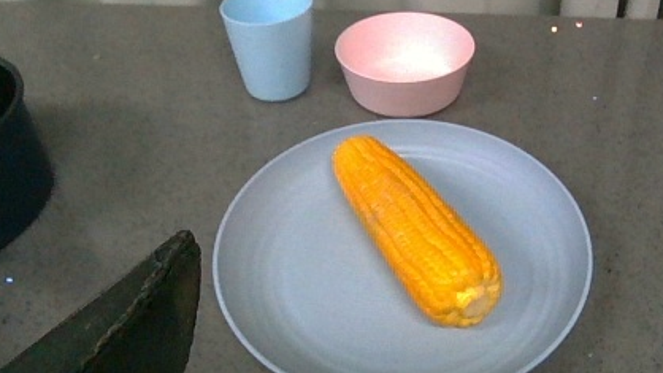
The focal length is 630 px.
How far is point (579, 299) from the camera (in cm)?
34.6
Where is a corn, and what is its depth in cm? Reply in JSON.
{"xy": [440, 259], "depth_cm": 34.0}
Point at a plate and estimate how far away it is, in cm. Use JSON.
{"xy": [308, 296], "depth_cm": 37.6}
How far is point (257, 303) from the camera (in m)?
0.36
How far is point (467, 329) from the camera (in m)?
0.35
